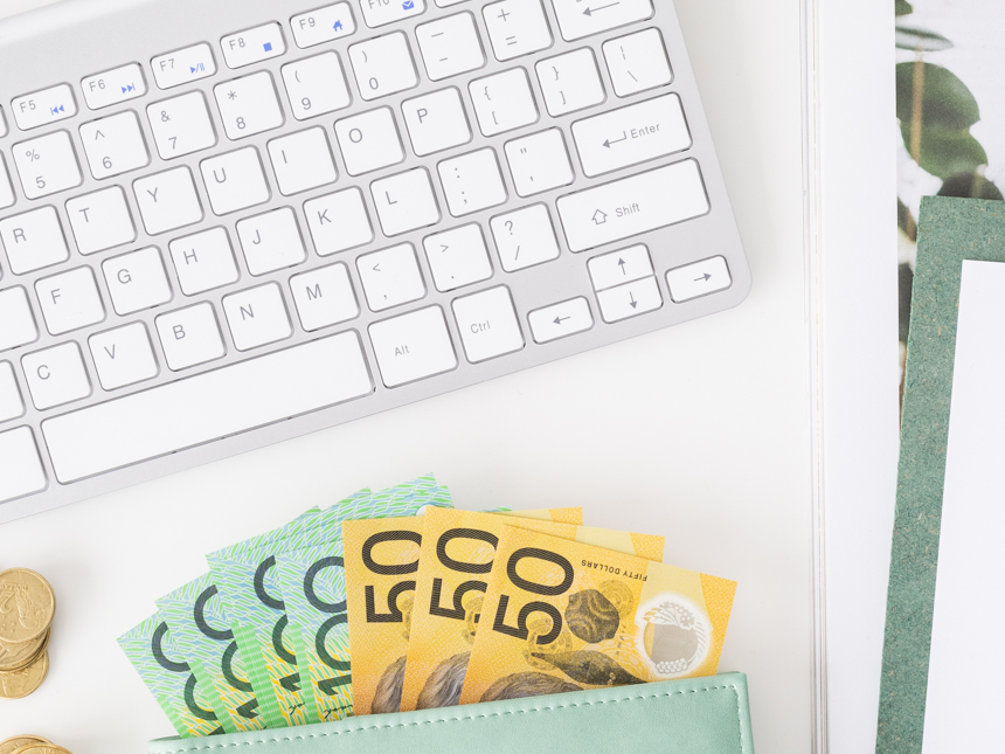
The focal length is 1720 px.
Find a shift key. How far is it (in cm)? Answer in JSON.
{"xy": [632, 205], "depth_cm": 44.7}
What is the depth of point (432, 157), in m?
0.448
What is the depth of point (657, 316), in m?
0.449
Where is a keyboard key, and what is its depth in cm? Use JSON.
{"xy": [206, 407], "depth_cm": 44.8}
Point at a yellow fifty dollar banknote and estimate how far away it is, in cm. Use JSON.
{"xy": [589, 618], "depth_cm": 44.2}
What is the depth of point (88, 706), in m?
0.462
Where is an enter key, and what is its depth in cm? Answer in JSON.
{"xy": [632, 136], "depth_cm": 44.6}
